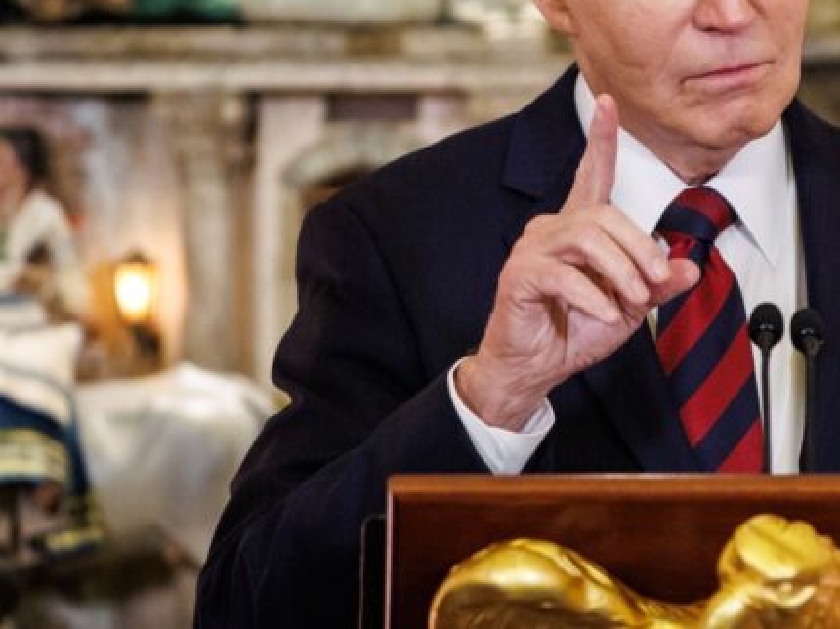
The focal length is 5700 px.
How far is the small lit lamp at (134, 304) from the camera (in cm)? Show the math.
Edges: (138, 251), (149, 370)
True size parallel to the image plane ≈ 39.1 cm
Size in pixels = √((149 − 138)² + (370 − 251)²) = 120 px
Depth = focal length × true size / size in pixels = 5700 × 39.1 / 120 = 1857.2 cm
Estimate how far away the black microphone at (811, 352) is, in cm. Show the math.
Edges: (803, 307), (815, 470)
True size parallel to the image plane ≈ 13.8 cm
Size in pixels = √((815 − 803)² + (470 − 307)²) = 163 px
Depth = focal length × true size / size in pixels = 5700 × 13.8 / 163 = 482.6 cm
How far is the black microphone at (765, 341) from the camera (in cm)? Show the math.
Edges: (766, 302), (766, 472)
True size parallel to the image plane ≈ 14.1 cm
Size in pixels = 472 − 302 = 170 px
Depth = focal length × true size / size in pixels = 5700 × 14.1 / 170 = 472.8 cm
